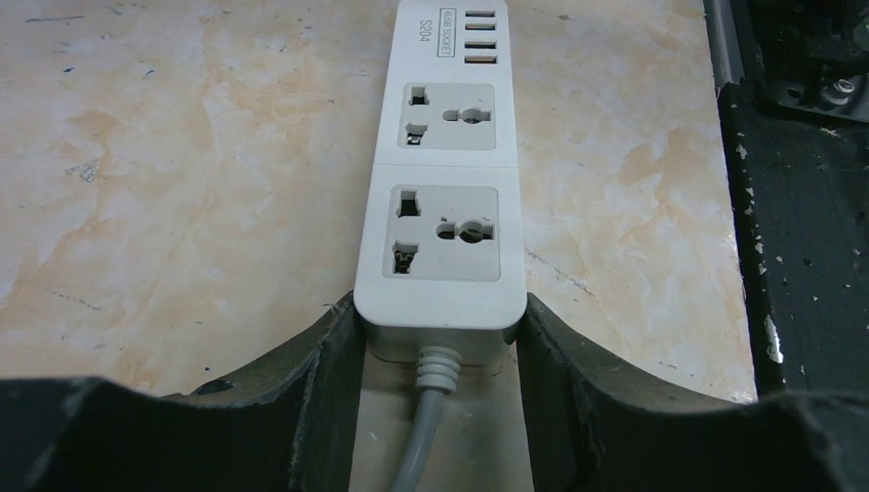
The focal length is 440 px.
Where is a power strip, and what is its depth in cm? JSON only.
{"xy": [439, 294], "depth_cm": 12.3}
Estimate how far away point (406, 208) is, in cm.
14.3
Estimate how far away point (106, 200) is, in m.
0.169
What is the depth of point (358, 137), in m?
0.195
